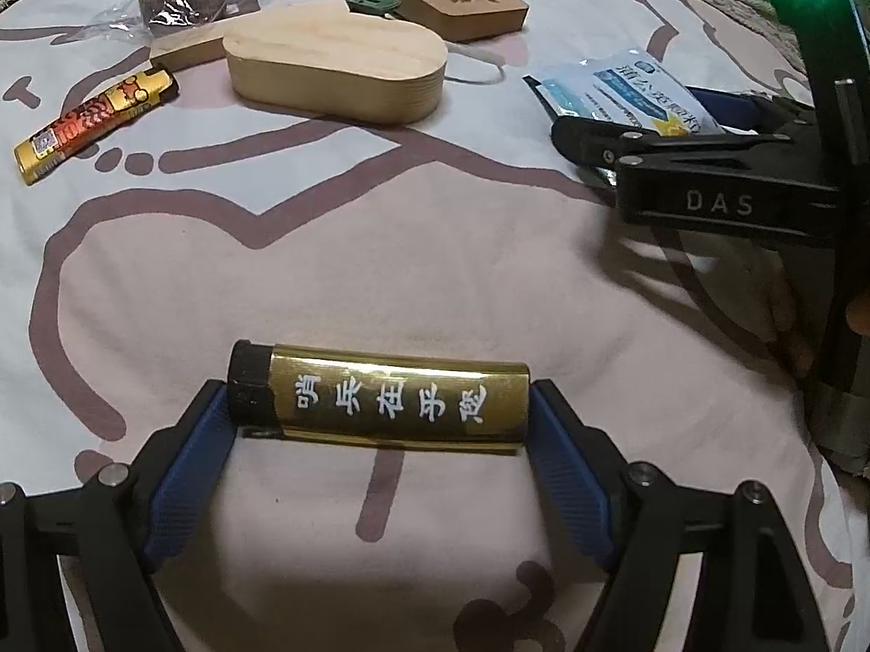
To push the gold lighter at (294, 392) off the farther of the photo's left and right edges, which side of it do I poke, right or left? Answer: Left.
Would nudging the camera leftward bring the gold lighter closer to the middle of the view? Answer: Yes.
